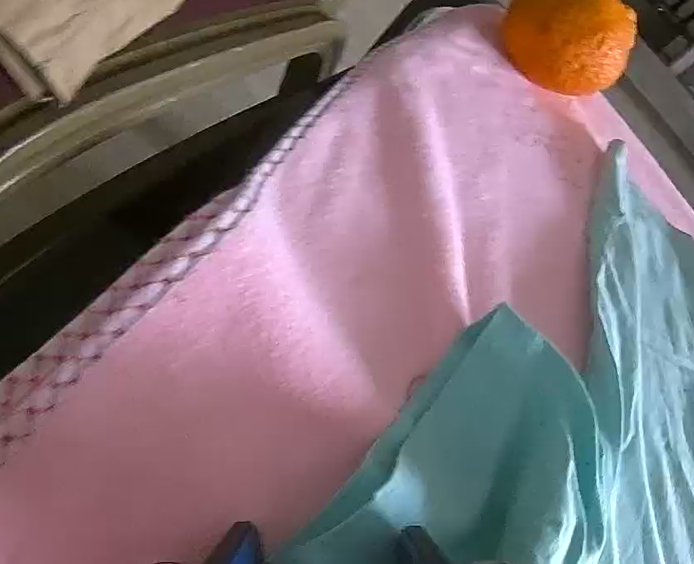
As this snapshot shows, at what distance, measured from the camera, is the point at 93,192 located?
0.632ft

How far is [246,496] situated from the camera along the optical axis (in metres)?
0.156

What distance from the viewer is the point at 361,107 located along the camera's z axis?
28.1 cm

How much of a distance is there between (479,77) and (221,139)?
0.687ft

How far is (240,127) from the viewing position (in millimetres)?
239

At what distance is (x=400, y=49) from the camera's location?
0.338 m

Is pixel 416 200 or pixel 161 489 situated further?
pixel 416 200

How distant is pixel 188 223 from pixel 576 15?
1.057 feet

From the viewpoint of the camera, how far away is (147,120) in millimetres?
217

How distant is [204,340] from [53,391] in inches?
1.82

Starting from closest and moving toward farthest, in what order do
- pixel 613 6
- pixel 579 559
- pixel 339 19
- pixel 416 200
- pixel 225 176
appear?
pixel 579 559, pixel 225 176, pixel 416 200, pixel 339 19, pixel 613 6

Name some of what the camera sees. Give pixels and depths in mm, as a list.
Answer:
- blanket (292, 308): 196 mm
- orange (571, 33): 378 mm
- shirt (691, 408): 321 mm

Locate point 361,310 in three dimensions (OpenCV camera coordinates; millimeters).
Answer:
(5, 10, 214)

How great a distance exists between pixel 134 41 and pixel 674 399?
318mm

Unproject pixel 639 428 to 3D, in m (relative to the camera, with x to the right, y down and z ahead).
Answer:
(0.143, 0.067, 0.273)

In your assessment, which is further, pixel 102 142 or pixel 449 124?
pixel 449 124

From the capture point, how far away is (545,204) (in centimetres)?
33.4

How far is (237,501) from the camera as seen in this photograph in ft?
0.503
